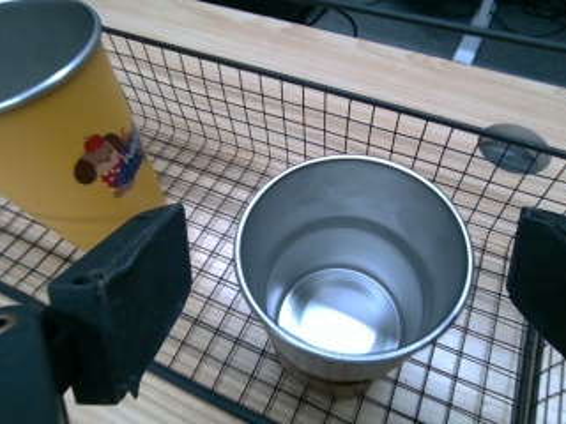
Verify: the spot at (382, 290) has smaller depth from the camera than the spot at (211, 174). Write 1 for yes and 0 for no. Answer: 1
Is the spot at (458, 343) nearer than 0.1 metres to the camera or not? Write 1 for yes and 0 for no. Answer: 0
What is the depth value of the plain steel cup @ (354, 265) in meters? Roughly is fine. Answer: approximately 0.20 metres
Need to know if the spot at (377, 234) is further from the camera than the spot at (501, 232). Write 1 for yes and 0 for no. Answer: 0
For the spot at (229, 382) and the spot at (145, 98), which is farther from the camera? Answer: the spot at (145, 98)
